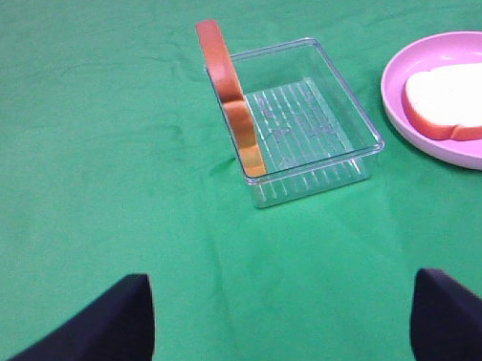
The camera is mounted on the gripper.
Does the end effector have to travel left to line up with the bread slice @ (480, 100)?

No.

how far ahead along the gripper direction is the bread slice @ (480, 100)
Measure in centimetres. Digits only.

39.0

